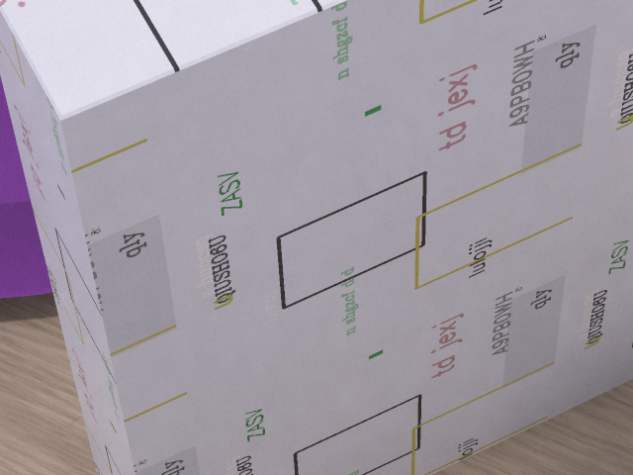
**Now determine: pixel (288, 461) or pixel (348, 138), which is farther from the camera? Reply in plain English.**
Pixel (288, 461), I'd say.

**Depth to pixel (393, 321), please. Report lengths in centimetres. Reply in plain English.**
The depth is 73.4 centimetres.

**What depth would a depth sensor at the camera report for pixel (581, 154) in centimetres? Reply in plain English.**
Around 70.7 centimetres.

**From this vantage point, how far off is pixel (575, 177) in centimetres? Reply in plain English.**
Looks like 71.7 centimetres.

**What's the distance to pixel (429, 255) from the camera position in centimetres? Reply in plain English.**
That's 71.2 centimetres.

